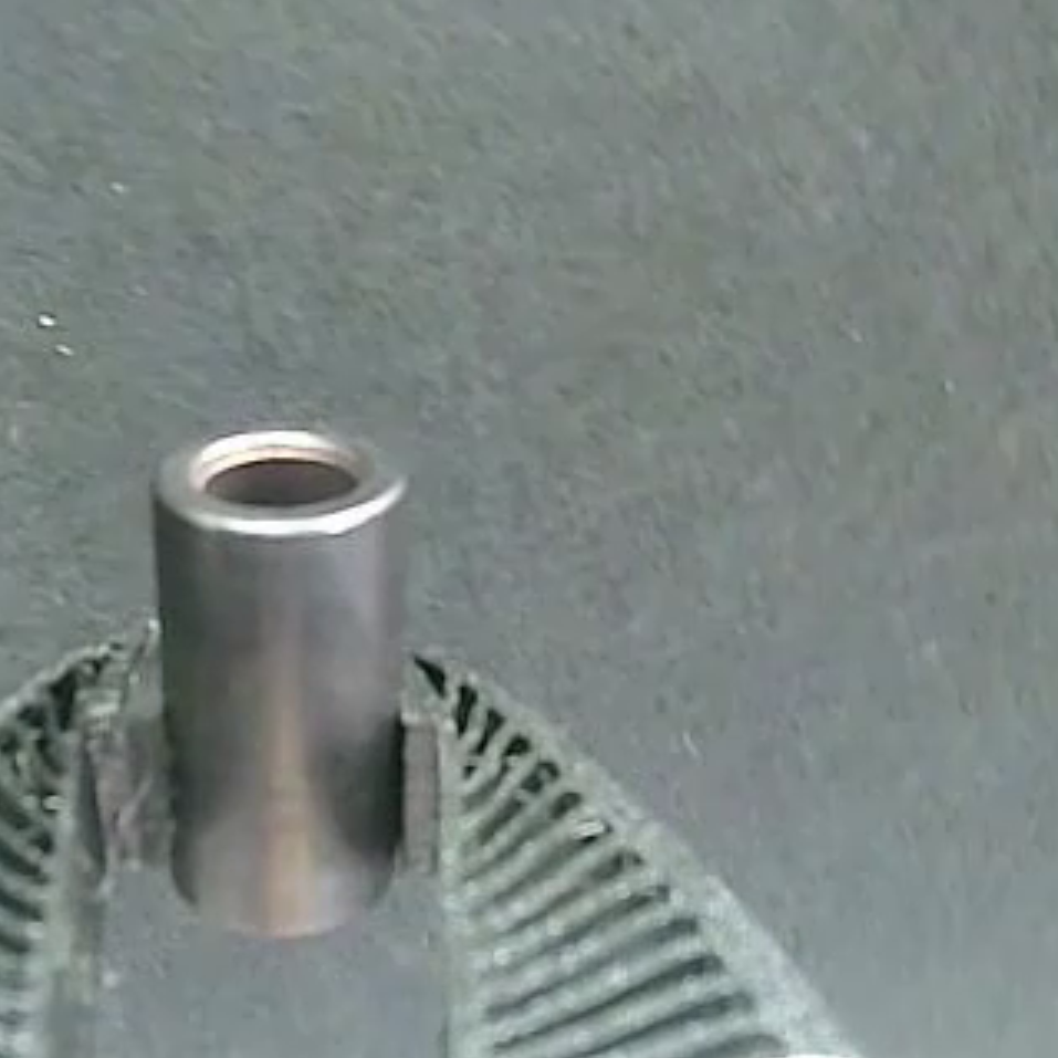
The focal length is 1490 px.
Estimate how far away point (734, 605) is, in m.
0.213
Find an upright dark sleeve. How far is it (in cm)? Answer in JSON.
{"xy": [276, 598], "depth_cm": 10.9}
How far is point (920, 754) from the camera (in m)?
0.223
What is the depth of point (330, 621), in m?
0.111
